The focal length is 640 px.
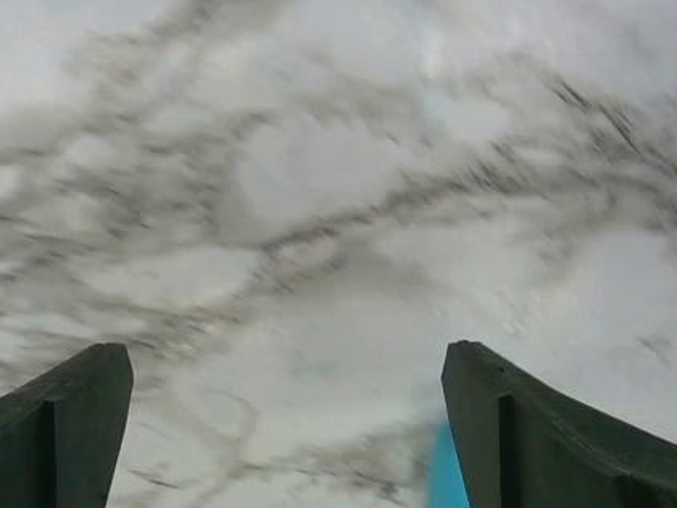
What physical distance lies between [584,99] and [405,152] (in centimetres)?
6.8

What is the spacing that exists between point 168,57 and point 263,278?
0.308 feet

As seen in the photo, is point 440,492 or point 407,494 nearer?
point 440,492

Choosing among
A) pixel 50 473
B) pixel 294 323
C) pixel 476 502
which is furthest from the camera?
pixel 294 323

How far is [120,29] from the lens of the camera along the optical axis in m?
0.239

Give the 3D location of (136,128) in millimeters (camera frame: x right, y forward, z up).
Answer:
(-80, 248, 50)

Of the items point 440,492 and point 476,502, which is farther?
point 440,492

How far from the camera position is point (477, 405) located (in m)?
0.120

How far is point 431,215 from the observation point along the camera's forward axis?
0.252 meters

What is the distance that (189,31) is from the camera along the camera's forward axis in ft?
0.782

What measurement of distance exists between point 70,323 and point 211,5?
0.479 feet

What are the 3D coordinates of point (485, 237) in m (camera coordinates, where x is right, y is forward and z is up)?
(0.058, 0.253, 0.006)

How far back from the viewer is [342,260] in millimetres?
258

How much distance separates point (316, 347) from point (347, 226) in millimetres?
54

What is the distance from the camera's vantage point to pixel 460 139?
24.4cm

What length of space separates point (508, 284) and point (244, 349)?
0.113 meters

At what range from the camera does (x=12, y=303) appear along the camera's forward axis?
0.270 meters

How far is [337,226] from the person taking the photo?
0.836ft

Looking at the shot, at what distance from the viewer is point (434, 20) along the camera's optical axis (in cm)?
23.4

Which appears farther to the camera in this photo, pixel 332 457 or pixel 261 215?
pixel 332 457

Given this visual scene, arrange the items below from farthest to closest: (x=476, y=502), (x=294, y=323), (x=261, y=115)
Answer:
1. (x=294, y=323)
2. (x=261, y=115)
3. (x=476, y=502)

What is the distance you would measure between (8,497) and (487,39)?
0.212m

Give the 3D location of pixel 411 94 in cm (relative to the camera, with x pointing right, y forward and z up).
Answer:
(2.7, 24.1, 6.0)
